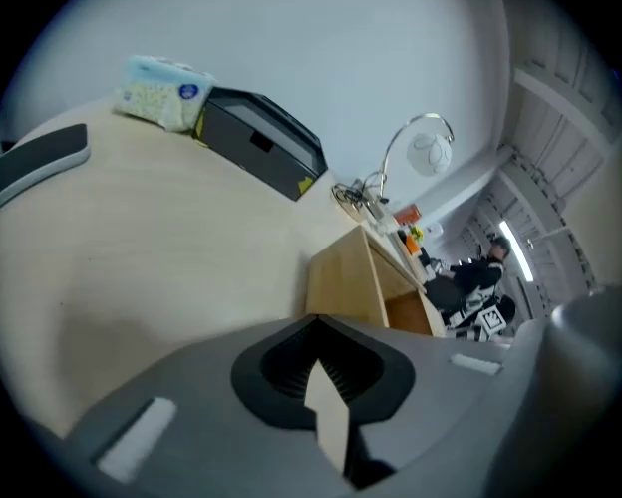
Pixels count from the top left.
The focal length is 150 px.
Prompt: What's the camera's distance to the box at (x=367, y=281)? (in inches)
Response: 4.4 in

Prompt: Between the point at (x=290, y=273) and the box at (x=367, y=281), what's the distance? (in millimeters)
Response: 85 mm

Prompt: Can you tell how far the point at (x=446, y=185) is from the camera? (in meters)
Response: 1.613 m

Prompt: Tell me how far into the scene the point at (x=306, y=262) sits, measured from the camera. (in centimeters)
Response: 19.3 cm

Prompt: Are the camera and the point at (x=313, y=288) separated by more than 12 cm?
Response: yes

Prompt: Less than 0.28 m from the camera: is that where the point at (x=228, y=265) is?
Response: yes

